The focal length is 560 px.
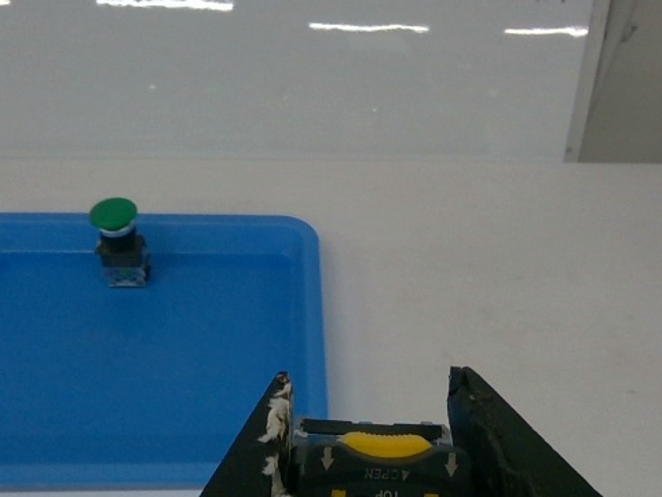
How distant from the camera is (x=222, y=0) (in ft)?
1.991

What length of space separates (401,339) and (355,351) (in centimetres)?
4.2

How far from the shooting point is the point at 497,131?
70.3 centimetres

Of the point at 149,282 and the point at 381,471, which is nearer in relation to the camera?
the point at 381,471

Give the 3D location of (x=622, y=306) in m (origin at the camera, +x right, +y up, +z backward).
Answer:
(0.271, -0.054, -0.517)

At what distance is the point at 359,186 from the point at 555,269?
0.742ft

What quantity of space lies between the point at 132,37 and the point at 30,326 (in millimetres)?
340

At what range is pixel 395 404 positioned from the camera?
1.374 ft

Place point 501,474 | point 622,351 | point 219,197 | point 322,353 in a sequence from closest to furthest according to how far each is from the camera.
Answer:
point 501,474 < point 322,353 < point 622,351 < point 219,197

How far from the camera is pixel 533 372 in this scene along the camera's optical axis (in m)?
0.452

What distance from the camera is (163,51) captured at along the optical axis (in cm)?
62.4

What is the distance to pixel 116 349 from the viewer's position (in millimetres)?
436

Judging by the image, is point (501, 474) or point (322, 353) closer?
point (501, 474)

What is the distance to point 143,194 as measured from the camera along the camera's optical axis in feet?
1.966

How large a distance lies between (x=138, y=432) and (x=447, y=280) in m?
0.301

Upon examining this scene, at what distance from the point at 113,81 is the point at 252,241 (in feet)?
0.897

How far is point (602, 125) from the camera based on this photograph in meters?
0.733

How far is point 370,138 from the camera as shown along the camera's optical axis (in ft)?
2.261

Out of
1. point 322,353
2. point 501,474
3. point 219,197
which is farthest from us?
point 219,197

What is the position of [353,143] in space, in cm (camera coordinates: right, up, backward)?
(2.7, 12.8, -68.9)

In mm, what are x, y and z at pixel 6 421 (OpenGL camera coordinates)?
(-228, -122, -384)

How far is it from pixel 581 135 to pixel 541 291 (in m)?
0.293

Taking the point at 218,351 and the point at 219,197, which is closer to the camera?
the point at 218,351
